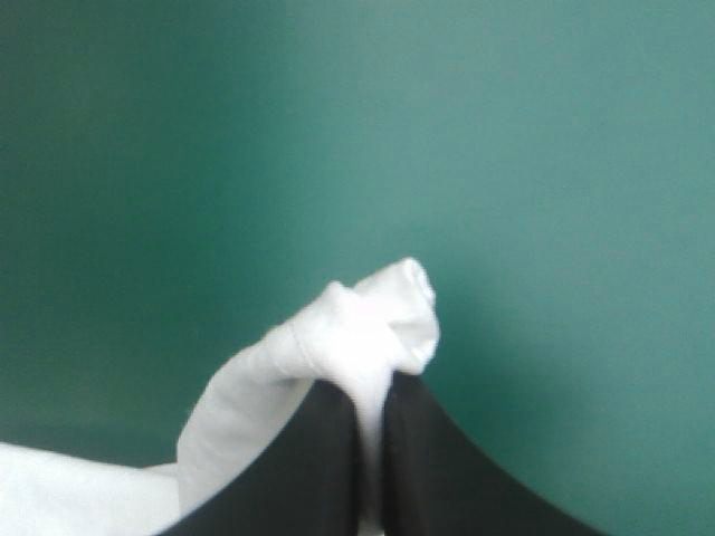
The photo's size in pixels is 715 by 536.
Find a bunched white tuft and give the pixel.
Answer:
[385,314]

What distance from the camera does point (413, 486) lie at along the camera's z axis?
0.227 ft

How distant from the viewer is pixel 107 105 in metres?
0.211

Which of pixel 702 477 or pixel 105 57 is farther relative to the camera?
pixel 105 57

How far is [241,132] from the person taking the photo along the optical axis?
20.4 centimetres

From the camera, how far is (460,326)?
0.188 meters

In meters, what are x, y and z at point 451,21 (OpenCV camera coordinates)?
(0.034, -0.078, 0.196)

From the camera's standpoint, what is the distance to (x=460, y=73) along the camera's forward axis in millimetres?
194

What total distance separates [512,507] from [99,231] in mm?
186

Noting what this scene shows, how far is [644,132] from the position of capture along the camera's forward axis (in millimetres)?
184

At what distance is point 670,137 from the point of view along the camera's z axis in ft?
0.598

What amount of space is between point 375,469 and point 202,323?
11.8cm

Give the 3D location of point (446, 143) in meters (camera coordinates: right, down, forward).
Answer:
(0.031, -0.035, 0.193)

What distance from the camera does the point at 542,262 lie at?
185mm

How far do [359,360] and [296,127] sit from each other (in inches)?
4.58

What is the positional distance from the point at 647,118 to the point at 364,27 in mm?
102

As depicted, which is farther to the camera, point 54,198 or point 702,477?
point 54,198
